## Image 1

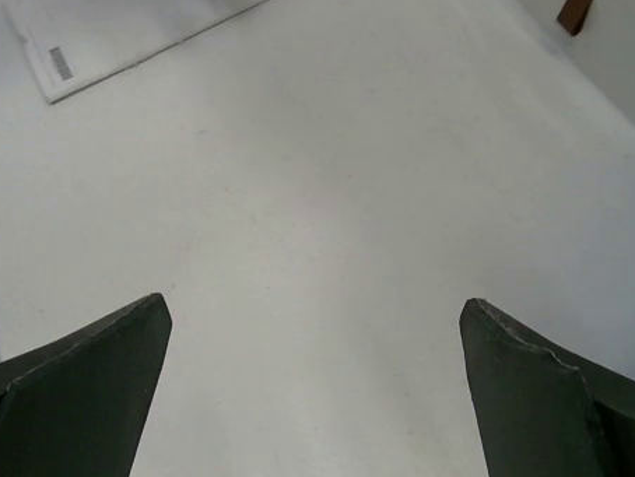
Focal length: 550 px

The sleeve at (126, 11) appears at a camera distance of 0.563 metres.
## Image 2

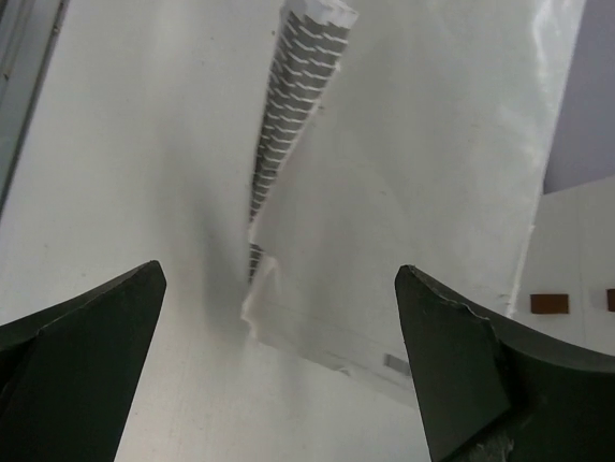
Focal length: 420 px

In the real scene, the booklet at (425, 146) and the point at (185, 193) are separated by 0.264 metres, point to point.
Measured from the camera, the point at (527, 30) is 0.193 metres away.
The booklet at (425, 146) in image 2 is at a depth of 0.218 metres.
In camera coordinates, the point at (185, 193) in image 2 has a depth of 0.409 metres.
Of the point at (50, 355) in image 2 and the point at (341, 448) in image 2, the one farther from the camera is the point at (341, 448) in image 2.
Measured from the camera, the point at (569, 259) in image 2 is 0.442 metres away.
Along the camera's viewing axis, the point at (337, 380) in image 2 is 0.448 metres out.
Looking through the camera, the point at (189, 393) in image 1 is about 0.369 metres away.
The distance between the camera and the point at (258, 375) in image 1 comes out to 0.369 metres.
